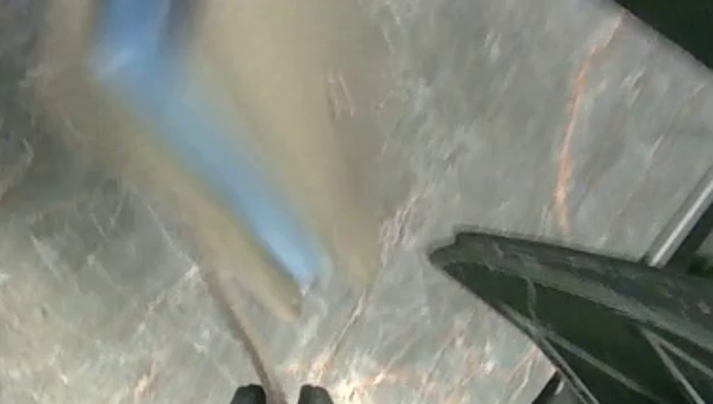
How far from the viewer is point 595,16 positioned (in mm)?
372

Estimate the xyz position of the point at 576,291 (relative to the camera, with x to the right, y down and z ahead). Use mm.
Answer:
(36, 15, 138)

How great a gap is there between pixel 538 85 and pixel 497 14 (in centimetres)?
4.0

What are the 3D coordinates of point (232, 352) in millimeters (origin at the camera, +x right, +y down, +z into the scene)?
(-37, 45, 240)

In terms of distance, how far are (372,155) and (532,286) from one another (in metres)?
0.142

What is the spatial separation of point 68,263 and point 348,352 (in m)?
0.108

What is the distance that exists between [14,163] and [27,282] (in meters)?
0.029

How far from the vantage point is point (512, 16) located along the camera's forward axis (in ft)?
1.081

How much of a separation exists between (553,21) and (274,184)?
0.250 m

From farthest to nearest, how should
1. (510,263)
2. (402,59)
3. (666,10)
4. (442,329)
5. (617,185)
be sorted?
(617,185)
(442,329)
(402,59)
(666,10)
(510,263)

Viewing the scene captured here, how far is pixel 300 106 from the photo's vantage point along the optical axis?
13.1 centimetres

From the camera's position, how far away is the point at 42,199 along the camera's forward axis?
19.6 cm

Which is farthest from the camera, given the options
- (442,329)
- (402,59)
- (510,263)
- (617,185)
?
(617,185)

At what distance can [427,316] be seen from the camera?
0.997 ft

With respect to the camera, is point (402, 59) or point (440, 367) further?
point (440, 367)

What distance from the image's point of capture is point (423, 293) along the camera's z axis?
302 millimetres

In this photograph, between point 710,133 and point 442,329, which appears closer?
point 442,329

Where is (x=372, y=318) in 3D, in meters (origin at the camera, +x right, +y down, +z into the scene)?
(0.005, 0.041, 0.283)

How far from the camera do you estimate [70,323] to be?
7.96 inches

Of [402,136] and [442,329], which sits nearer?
[402,136]

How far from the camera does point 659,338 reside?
0.142m

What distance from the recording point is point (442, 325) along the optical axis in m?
0.311

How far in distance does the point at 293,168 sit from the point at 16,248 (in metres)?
0.096
